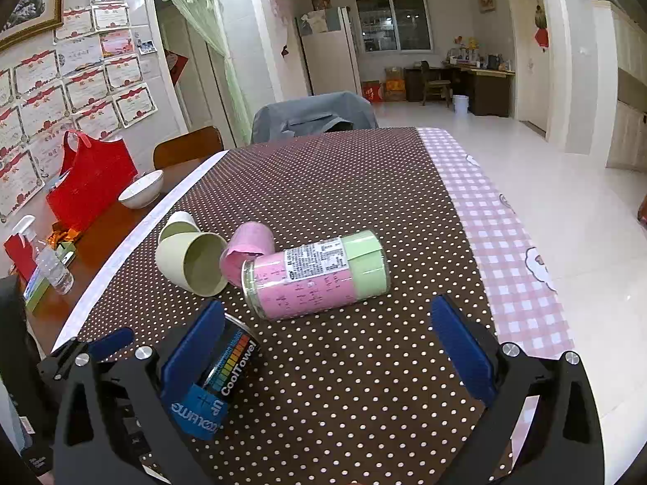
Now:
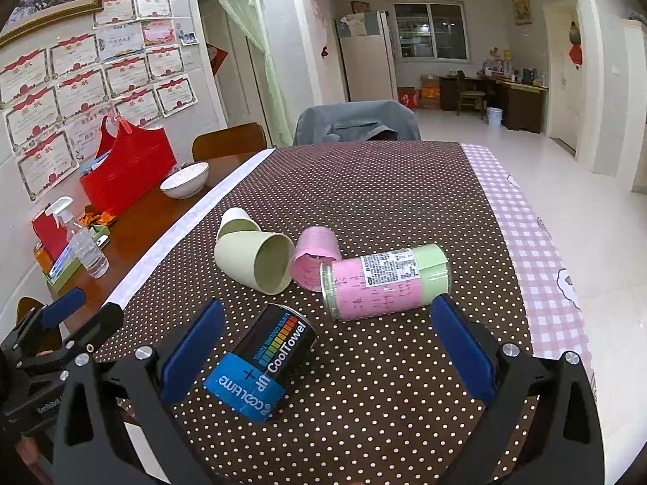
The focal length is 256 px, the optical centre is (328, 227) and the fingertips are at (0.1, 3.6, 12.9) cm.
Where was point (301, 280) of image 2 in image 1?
[235, 279]
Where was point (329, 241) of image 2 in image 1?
[261, 236]
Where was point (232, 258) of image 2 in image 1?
[169, 261]
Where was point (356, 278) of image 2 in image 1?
[278, 273]
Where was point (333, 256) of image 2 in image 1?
[262, 251]
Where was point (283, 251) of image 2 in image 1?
[217, 251]
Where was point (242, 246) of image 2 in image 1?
[175, 248]
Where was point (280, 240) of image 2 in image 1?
[213, 240]
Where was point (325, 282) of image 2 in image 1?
[246, 279]
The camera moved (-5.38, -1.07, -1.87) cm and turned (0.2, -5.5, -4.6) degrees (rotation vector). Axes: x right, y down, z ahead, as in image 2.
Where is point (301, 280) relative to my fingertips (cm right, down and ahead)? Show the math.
In image 1: (235, 279)
Lens distortion: too large to triangulate
Depth by eye ≈ 31.3 cm
Right of the camera = (x - centre x) × depth / focal length = (301 - 328) × 31.3 / 256 = -3.3 cm
Down from the camera = (y - centre y) × depth / focal length = (280 - 227) × 31.3 / 256 = 6.5 cm
From the fingertips = (right, down, depth) - fingertips = (-3.3, 6.5, 31.3) - (0.1, 3.6, 12.9) = (-3.4, 2.9, 18.4) cm
Between the fingers? no
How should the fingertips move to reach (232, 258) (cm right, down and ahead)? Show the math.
In image 1: (169, 261)
Lens distortion: too large to triangulate
Depth by eye ≈ 30.8 cm
Right of the camera ≈ -12.1 cm
Down from the camera ≈ 3.9 cm
From the fingertips = (right, down, depth) - fingertips = (-12.1, 3.9, 30.8) - (0.1, 3.6, 12.9) = (-12.2, 0.3, 17.9) cm
Between the fingers? no
